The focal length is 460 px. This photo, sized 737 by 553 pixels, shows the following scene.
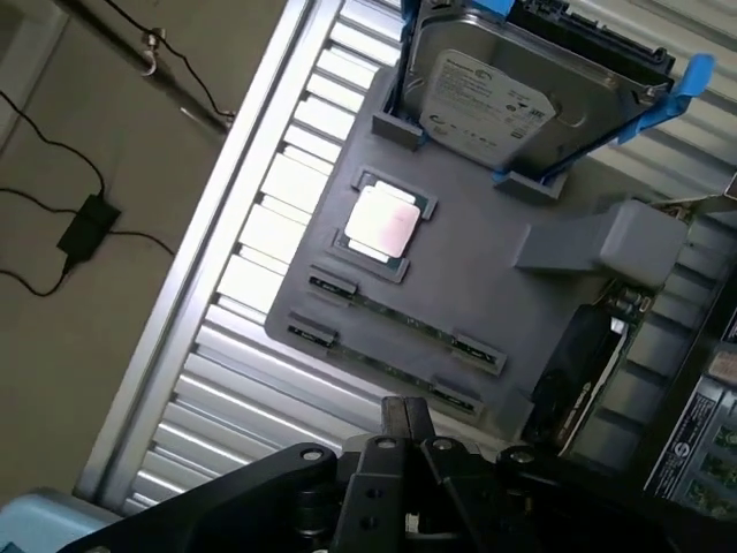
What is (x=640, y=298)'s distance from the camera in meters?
0.250

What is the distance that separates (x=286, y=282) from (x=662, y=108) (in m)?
0.238

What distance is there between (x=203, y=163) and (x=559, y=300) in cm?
107.0

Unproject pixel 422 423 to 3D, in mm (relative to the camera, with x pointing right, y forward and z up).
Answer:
(16, 133, -42)

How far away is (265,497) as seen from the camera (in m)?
0.091

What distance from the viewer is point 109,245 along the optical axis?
1189mm

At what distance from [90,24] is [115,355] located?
0.997 meters

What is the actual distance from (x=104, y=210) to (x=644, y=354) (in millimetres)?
1245

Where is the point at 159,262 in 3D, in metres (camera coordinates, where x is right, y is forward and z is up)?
(-0.547, 1.187, 0.052)

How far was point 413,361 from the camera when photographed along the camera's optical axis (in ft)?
1.059

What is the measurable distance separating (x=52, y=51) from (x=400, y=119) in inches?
51.75

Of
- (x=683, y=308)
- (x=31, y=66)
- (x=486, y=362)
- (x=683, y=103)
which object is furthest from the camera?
(x=31, y=66)

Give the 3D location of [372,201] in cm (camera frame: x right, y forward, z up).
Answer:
(0.3, 30.5, 5.4)

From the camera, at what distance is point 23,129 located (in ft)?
3.881

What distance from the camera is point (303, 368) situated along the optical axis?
0.332m

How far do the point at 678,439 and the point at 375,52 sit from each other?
1.137 ft

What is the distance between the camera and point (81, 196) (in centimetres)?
118.2

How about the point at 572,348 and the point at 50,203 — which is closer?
the point at 572,348

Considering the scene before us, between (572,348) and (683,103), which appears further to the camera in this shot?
(572,348)

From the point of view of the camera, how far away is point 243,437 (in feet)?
1.095

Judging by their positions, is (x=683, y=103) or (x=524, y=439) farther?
(x=524, y=439)

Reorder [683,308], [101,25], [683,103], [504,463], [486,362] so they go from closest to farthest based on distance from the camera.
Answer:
[504,463]
[683,103]
[486,362]
[683,308]
[101,25]

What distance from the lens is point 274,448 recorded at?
33.4 cm
